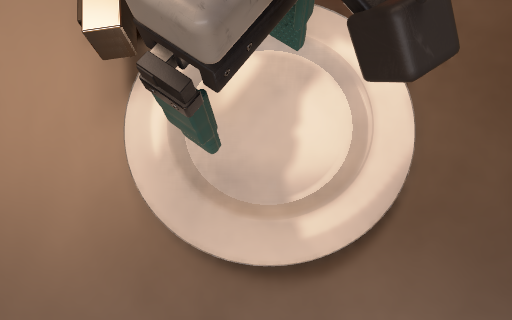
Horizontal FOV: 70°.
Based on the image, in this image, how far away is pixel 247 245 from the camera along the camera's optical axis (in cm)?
26.1

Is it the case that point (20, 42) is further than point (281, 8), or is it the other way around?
point (20, 42)

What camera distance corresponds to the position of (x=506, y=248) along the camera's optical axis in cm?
27.1

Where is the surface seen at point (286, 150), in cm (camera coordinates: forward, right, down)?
(29.5, 2.5, -0.8)

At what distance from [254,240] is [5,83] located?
0.264 metres

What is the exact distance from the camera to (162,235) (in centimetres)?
28.2

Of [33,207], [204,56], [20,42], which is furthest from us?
[20,42]

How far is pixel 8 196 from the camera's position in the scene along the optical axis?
29.5cm

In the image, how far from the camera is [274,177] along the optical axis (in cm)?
28.9

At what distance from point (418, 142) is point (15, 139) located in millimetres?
336

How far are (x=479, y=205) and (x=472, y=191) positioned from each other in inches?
0.45

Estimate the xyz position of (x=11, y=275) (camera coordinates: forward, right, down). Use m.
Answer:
(0.275, -0.183, 0.087)

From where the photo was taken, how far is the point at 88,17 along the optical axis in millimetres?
272

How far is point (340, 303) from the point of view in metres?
0.263

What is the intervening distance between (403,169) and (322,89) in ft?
0.307

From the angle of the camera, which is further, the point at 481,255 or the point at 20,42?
the point at 20,42

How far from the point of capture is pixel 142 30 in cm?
17.3

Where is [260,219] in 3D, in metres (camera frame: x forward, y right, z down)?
(0.269, 0.003, 0.044)

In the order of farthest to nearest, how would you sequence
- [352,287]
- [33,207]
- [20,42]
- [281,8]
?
1. [20,42]
2. [33,207]
3. [352,287]
4. [281,8]

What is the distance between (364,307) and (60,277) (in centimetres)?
22.4

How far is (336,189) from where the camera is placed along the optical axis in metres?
0.277

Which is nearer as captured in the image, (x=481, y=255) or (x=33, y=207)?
(x=481, y=255)

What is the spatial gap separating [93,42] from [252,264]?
0.205 m
